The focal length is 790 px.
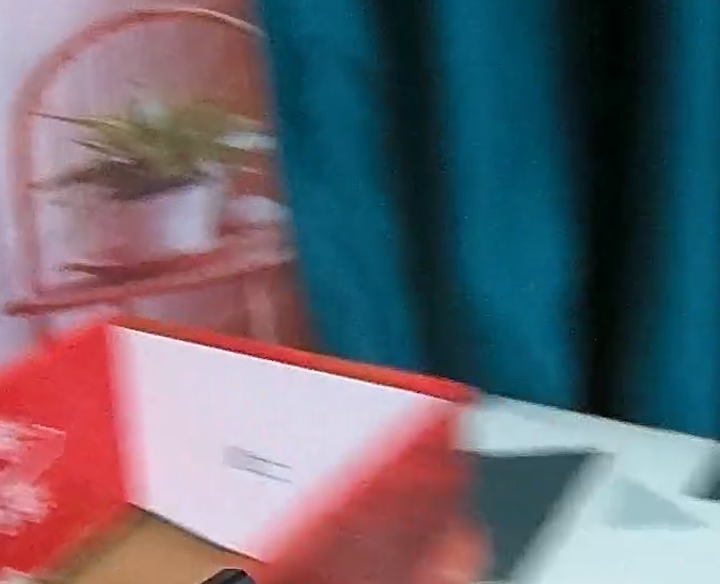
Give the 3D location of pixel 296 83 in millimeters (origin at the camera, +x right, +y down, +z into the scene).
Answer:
(-49, -148, 556)

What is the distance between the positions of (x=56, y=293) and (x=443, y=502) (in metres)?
0.925

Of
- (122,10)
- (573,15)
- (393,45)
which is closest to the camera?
(573,15)

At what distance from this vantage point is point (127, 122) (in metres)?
1.057

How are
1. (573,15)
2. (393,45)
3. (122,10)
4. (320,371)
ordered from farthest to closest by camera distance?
(122,10) > (393,45) > (573,15) > (320,371)

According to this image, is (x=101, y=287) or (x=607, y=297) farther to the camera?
(x=101, y=287)

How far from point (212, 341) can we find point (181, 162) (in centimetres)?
75.6

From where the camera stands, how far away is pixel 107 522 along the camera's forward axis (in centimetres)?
43.9

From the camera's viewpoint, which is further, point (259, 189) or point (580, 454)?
point (259, 189)

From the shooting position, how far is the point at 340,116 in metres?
0.557

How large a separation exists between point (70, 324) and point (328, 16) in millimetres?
738

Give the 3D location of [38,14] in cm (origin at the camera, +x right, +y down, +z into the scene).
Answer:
(-44.2, -37.7, 97.2)

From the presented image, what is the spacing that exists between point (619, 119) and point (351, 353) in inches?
11.42

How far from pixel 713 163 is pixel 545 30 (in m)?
0.134

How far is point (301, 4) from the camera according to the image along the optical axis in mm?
528

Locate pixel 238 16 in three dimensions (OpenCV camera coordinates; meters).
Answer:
(-0.179, -0.383, 1.062)

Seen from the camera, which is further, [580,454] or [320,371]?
[580,454]

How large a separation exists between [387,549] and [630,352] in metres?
0.326

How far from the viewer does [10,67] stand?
97.8 centimetres

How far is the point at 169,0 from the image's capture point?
3.362 ft

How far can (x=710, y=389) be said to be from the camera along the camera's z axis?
1.687ft

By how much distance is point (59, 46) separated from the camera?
0.995 m

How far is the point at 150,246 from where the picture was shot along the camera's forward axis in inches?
43.88
